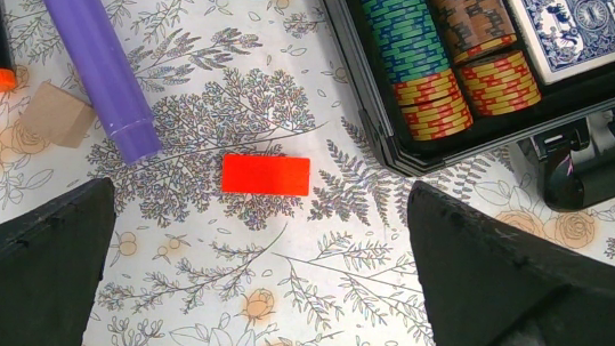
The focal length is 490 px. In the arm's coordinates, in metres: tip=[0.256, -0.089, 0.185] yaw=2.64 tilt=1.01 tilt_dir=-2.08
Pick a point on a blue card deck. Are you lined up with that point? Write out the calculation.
Blue card deck: at (585, 10)
Going straight down, the gripper lands at: (253, 191)
Offset right in the picture ≈ 0.211 m
Offset up in the picture ≈ 0.116 m
Picture right, in the arm's axes = (cos(yaw), sin(yaw)) = (cos(2.64), sin(2.64)) = (-0.877, 0.481)
Picture up, in the arm's axes = (-sin(yaw), cos(yaw)) = (-0.481, -0.877)
Move = offset right × picture right + offset up × picture up = 0.211 × (-0.877, 0.481) + 0.116 × (-0.481, -0.877) = (-0.241, 0.000) m
Goal = tip + move = (0.256, -0.089) + (-0.241, 0.000) = (0.015, -0.089) m
Length of the move = √((-0.241)² + 0.000²) = 0.241 m
Lined up (within 0.02 m)? 0.241 ≥ 0.02, so no
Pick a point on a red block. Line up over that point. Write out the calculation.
Red block: at (252, 174)
Going straight down, the gripper lands at: (253, 191)
Offset right in the picture ≈ -0.001 m
Offset up in the picture ≈ 0.011 m
Picture right, in the arm's axes = (cos(yaw), sin(yaw)) = (cos(2.64), sin(2.64)) = (-0.877, 0.481)
Picture up, in the arm's axes = (-sin(yaw), cos(yaw)) = (-0.481, -0.877)
Move = offset right × picture right + offset up × picture up = -0.001 × (-0.877, 0.481) + 0.011 × (-0.481, -0.877) = (-0.004, -0.010) m
Goal = tip + move = (0.256, -0.089) + (-0.004, -0.010) = (0.252, -0.099) m
Length of the move = √((-0.004)² + (-0.010)²) = 0.011 m
Lined up before the move (within 0.02 m)? 0.011 < 0.02, so yes
